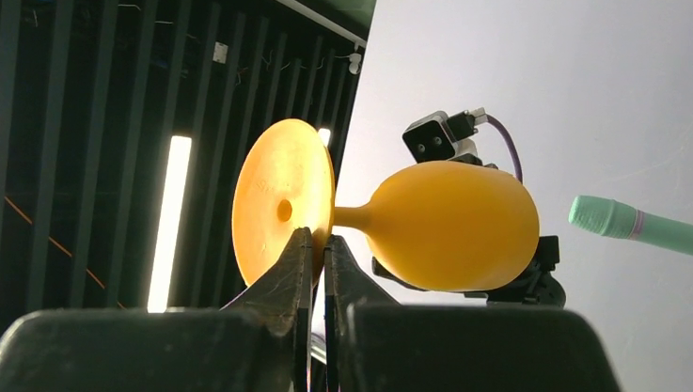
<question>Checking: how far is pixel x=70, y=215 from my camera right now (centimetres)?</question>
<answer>roughly 160.7 cm</answer>
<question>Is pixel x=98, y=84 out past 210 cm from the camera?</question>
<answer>no</answer>
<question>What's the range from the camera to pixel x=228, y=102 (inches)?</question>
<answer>roughly 78.8 in</answer>
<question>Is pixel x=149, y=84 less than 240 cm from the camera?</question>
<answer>yes</answer>
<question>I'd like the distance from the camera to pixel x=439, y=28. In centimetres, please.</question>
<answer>roughly 86.0 cm</answer>
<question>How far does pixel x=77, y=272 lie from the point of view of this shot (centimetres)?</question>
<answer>roughly 163.2 cm</answer>
